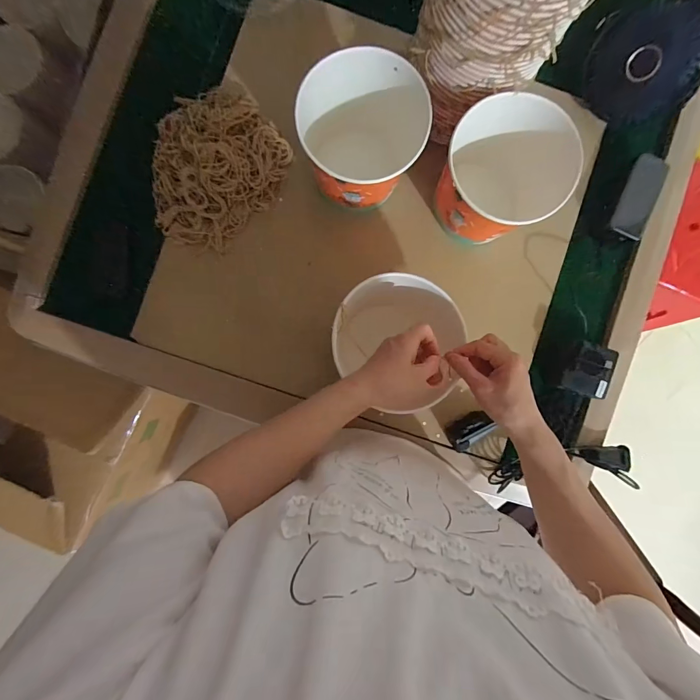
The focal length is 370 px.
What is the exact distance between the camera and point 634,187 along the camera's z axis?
1.818 ft

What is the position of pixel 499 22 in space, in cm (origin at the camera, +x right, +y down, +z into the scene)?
(15.1, -33.1, 37.1)

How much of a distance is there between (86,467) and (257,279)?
57.3 centimetres

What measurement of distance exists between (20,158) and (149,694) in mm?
1156

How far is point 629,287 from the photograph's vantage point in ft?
1.934

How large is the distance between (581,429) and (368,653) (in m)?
0.537

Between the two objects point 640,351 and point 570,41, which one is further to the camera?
point 640,351

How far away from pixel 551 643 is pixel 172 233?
60.1 cm

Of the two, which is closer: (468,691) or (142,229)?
(468,691)

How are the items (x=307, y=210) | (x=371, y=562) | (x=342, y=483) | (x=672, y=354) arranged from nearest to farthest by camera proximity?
1. (x=371, y=562)
2. (x=342, y=483)
3. (x=307, y=210)
4. (x=672, y=354)

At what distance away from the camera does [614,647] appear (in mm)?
227

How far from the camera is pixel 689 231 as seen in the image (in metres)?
0.779

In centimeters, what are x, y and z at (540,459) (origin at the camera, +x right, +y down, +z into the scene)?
(18.9, 10.8, 36.3)

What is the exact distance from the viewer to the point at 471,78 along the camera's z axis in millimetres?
446

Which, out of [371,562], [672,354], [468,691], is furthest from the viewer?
[672,354]

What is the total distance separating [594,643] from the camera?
8.40 inches

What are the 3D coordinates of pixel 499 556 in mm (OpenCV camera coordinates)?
(104, 143, 254)

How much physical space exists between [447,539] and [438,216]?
46.2 cm

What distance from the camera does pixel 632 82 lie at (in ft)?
1.741

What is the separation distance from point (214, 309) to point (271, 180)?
220mm

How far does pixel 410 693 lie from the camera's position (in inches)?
6.36

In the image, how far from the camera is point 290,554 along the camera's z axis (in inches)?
8.56

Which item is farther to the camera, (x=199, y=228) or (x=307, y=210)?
(x=307, y=210)
